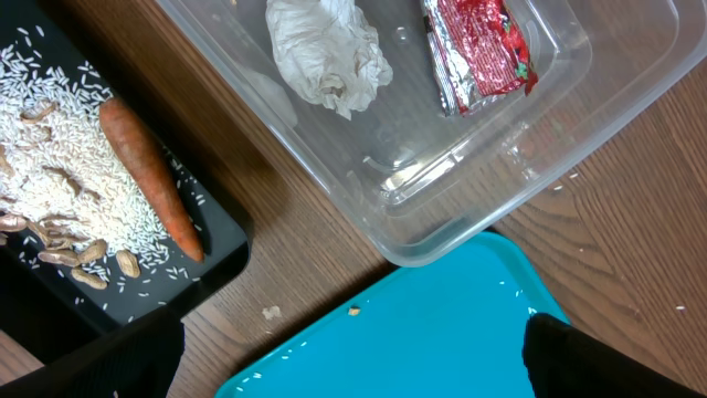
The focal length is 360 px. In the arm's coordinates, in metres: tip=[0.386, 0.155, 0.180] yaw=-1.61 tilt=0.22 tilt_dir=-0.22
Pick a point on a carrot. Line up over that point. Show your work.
Carrot: pixel (136, 148)
Spot straight below the gripper: (344, 189)
Gap right in the picture ≈ -0.137 m
Gap up in the picture ≈ 0.032 m
Picture right, in the arm's axes = (cos(yaw), sin(yaw)) = (cos(-1.61), sin(-1.61)) = (-0.039, -0.999)
Picture up, in the arm's axes = (-sin(yaw), cos(yaw)) = (0.999, -0.039)
Move = gap right · picture right + gap up · picture up = -0.137 · (-0.039, -0.999) + 0.032 · (0.999, -0.039) = (0.037, 0.136) m
Target = tip + move = (0.386, 0.155) + (0.037, 0.136) = (0.423, 0.291) m
Distance to move = √(0.037² + 0.136²) = 0.141 m
Already lined up (within 0.02 m)? 0.141 ≥ 0.02, so no
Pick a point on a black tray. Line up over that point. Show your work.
Black tray: pixel (55, 316)
Spot straight below the gripper: (344, 189)
Gap right in the picture ≈ -0.228 m
Gap up in the picture ≈ -0.103 m
Picture right, in the arm's axes = (cos(yaw), sin(yaw)) = (cos(-1.61), sin(-1.61)) = (-0.039, -0.999)
Picture up, in the arm's axes = (-sin(yaw), cos(yaw)) = (0.999, -0.039)
Move = gap right · picture right + gap up · picture up = -0.228 · (-0.039, -0.999) + (-0.103) · (0.999, -0.039) = (-0.094, 0.232) m
Target = tip + move = (0.386, 0.155) + (-0.094, 0.232) = (0.292, 0.387) m
Distance to move = √((-0.094)² + 0.232²) = 0.250 m
Already lined up (within 0.02 m)? 0.250 ≥ 0.02, so no
